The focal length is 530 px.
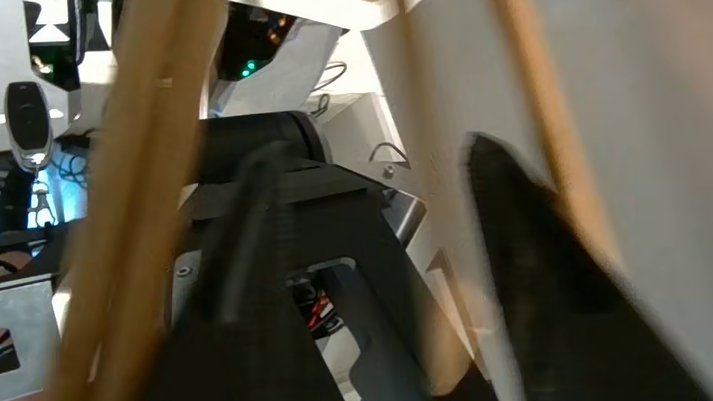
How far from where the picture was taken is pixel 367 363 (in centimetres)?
39.7

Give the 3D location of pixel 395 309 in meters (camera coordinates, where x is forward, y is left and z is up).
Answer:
(0.388, -0.027, -0.079)

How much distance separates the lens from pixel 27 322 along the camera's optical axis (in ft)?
1.108

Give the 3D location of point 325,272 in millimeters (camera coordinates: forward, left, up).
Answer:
(416, 26, -57)

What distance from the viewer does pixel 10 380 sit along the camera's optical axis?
1.229 ft

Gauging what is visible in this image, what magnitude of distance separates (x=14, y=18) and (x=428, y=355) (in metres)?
0.510

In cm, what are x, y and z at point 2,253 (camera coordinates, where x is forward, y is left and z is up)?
(32.0, 22.5, -3.4)

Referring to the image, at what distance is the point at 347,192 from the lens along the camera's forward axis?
44.8cm

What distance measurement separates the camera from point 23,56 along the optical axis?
22.16 inches

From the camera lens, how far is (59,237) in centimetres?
34.6

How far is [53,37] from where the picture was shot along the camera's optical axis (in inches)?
23.54

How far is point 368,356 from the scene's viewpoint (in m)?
0.395

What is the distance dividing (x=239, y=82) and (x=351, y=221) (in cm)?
42.2

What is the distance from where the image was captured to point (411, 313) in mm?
388
